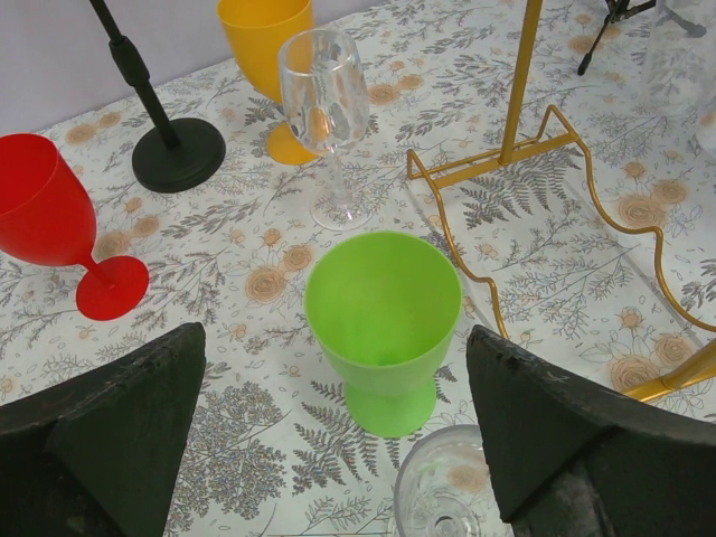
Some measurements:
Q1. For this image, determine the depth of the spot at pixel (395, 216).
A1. 49.1 cm

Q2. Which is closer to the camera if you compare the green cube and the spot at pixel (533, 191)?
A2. I don't see the green cube anywhere in the frame.

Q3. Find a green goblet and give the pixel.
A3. (383, 313)

